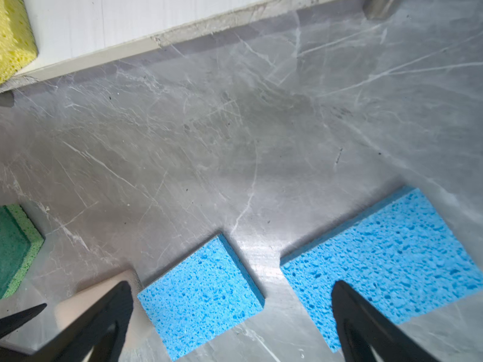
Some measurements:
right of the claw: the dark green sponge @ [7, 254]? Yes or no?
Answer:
No.
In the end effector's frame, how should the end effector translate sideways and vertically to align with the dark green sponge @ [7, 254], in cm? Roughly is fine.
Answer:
Go 31 cm to the left and 12 cm down.
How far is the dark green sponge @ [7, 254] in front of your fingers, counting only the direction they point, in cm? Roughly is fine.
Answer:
14 cm along the approach axis.
